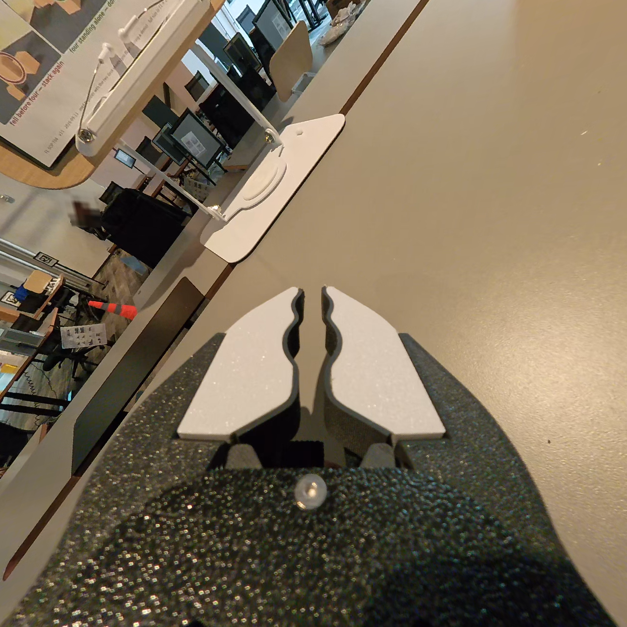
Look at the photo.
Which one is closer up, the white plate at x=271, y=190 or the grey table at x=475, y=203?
The grey table

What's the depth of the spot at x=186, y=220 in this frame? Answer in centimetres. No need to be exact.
230 cm

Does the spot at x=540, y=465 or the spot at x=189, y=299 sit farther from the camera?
The spot at x=189, y=299

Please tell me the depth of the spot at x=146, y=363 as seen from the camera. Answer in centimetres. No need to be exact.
33 cm

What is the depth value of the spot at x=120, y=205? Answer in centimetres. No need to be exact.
252 cm

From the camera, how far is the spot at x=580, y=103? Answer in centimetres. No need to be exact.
15 cm

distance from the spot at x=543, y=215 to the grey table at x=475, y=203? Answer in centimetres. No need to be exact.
4 cm

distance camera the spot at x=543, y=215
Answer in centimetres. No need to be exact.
14 cm

